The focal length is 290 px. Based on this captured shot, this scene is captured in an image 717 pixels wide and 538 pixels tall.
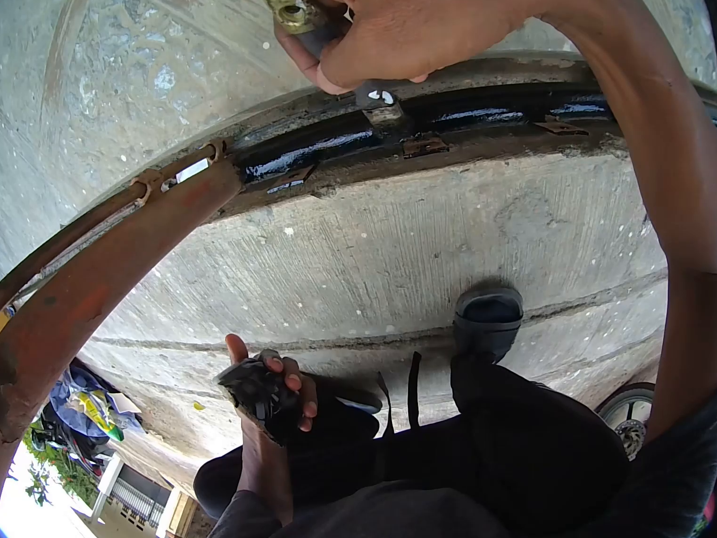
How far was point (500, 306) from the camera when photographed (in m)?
0.397

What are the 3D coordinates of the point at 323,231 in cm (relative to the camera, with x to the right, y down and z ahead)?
(-4.4, -4.7, 36.0)

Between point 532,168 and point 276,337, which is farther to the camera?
point 276,337

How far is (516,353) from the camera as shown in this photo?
541 millimetres

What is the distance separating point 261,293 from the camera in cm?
45.1

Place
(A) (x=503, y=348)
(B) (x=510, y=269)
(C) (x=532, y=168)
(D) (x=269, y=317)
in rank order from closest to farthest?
(C) (x=532, y=168)
(B) (x=510, y=269)
(A) (x=503, y=348)
(D) (x=269, y=317)

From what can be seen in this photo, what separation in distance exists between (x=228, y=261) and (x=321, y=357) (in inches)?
11.17

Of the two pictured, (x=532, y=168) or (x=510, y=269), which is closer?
(x=532, y=168)

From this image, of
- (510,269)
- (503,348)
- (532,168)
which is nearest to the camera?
(532,168)

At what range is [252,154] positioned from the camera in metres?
0.262

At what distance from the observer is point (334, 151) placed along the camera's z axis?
0.254 metres

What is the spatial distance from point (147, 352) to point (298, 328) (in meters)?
0.623

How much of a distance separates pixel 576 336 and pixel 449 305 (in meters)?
0.362

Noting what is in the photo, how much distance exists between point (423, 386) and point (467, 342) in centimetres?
29.1

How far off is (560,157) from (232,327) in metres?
0.607

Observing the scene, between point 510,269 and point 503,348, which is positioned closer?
point 510,269

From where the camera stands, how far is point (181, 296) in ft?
1.571

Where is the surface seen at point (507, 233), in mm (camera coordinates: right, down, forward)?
(191, -43, 336)

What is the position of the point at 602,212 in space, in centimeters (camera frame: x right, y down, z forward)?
(34.9, -7.4, 29.9)

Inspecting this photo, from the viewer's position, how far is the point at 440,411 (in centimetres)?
78.2

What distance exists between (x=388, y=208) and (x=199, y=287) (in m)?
0.355

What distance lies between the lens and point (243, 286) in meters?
0.443

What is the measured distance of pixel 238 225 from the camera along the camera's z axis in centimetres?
36.0
